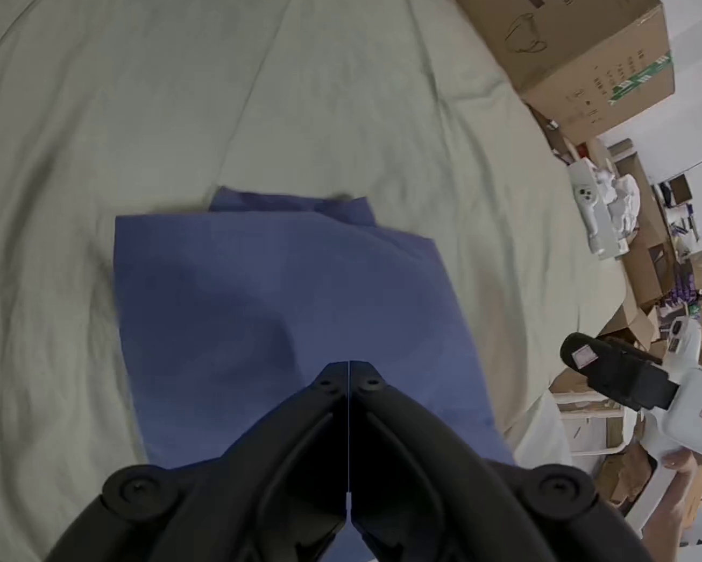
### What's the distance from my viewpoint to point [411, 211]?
26.2 centimeters

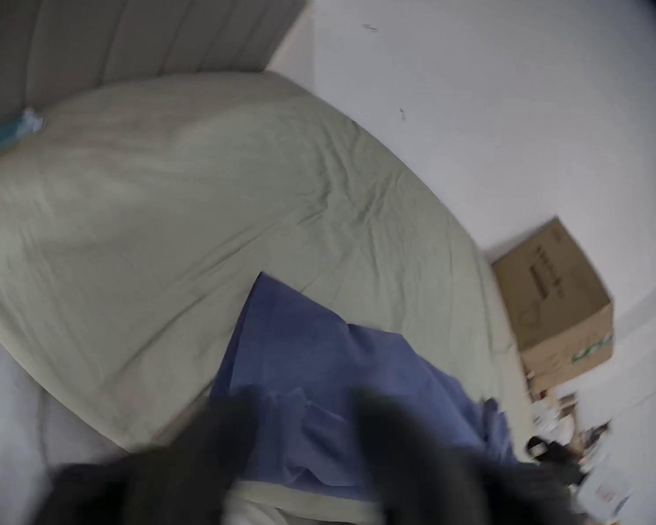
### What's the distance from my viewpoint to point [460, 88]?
79.8 centimeters

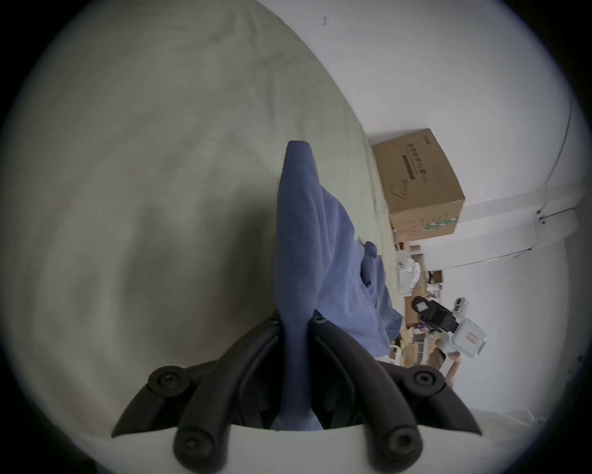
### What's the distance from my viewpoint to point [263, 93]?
16.9 centimeters

